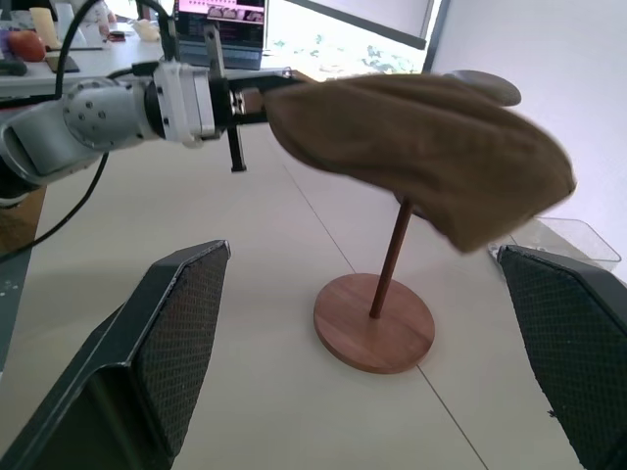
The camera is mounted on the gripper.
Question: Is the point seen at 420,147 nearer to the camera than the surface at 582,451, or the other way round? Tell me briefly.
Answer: The surface at 582,451 is closer.

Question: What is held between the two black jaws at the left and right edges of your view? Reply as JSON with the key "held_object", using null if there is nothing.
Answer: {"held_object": null}

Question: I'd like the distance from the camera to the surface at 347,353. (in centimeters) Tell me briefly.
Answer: Roughly 40.9 centimetres from the viewpoint.

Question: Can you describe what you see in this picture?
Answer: Another robot arm holds a brown cloth over a wooden stand with a round base on a pale surface, with a laptop on a desk in the background.

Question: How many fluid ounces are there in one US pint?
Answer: There are 16 US fluid ounces in one US pint.

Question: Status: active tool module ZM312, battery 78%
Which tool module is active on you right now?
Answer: The active tool module is ZM312.

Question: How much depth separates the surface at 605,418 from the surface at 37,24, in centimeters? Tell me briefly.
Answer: 124.5 centimetres farther.

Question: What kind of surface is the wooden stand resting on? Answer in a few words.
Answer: A pale, smooth tabletop

